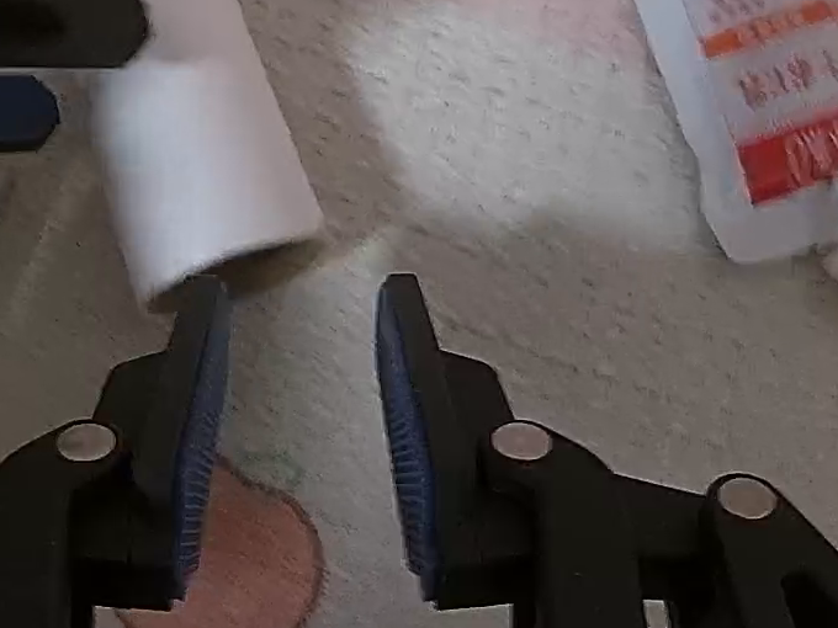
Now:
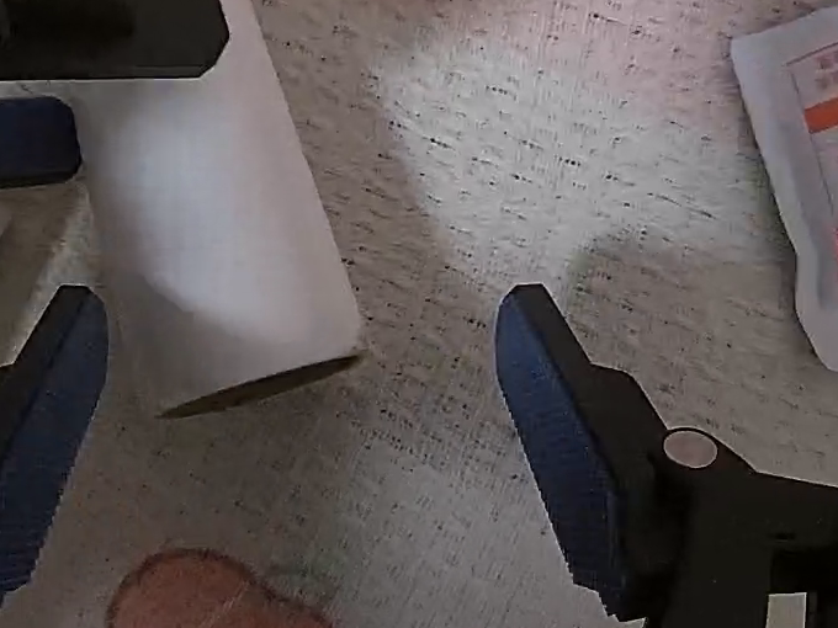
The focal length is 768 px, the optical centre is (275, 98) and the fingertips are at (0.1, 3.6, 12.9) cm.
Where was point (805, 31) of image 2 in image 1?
out of view
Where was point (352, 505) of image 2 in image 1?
[314, 395]
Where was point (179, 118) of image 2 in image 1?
[154, 77]
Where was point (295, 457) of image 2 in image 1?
[261, 354]
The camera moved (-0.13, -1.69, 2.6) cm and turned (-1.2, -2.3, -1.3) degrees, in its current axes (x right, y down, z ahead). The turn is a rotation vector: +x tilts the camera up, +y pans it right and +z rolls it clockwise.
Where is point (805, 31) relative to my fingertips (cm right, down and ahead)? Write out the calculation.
In image 1: out of view, so can't triangulate
Depth ≈ 13.4 cm
Right of the camera ≈ 11.3 cm
Down from the camera ≈ -1.4 cm
From the fingertips = (right, down, depth) - fingertips = (11.3, -1.4, 13.4) - (0.1, 3.6, 12.9) = (11.2, -5.0, 0.5) cm
Would the fingertips close on that exact spot? no
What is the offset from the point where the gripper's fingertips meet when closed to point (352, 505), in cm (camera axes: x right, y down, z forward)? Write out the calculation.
In image 1: (314, 395)
Lens distortion: too large to triangulate
Depth ≈ 12.7 cm
Right of the camera ≈ 1.4 cm
Down from the camera ≈ 7.5 cm
From the fingertips = (right, down, depth) - fingertips = (1.4, 7.5, 12.7) - (0.1, 3.6, 12.9) = (1.3, 3.9, -0.2) cm
Would the fingertips close on that exact spot? no
